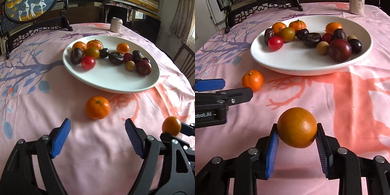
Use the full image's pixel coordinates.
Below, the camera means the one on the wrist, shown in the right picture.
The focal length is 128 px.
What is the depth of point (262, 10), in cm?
60.0
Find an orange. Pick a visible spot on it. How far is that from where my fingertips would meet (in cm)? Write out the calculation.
Where the fingertips would meet: pixel (299, 130), depth ~ 12.9 cm
Orange: pixel (297, 127), depth ~ 10.1 cm
Ahead = object depth - fingertip depth = 10.1 - 12.9 = -2.8 cm
Right of the fingertips ~ -0.2 cm
Down from the fingertips ~ -1.0 cm
Distance = sqrt(ahead**2 + right**2 + down**2) = sqrt((-2.8)**2 + (-0.2)**2 + (-1.0)**2) = 3.0 cm
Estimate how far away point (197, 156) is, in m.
0.134
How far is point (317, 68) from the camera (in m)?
0.164
